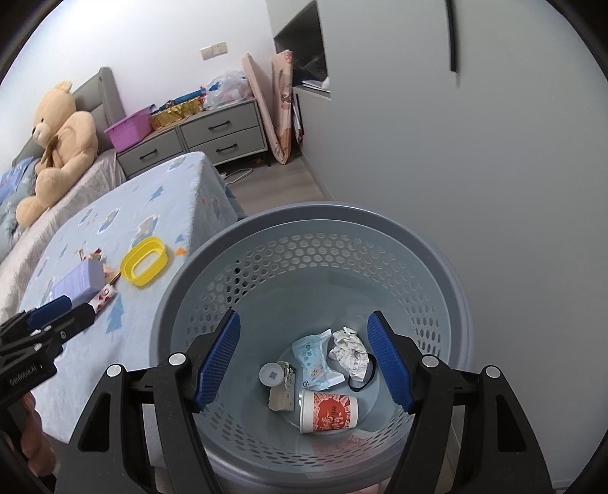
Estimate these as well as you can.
From where the picture was taken, the spot at pixel (x=350, y=368) is about 13 in away.
Behind the spot at pixel (x=437, y=283), at a greater camera distance, sits the spot at pixel (x=298, y=107), by 34 in.
Measured in 3D, the distance from the spot at pixel (x=132, y=313) to the spot at pixel (x=302, y=76) is 52 in.
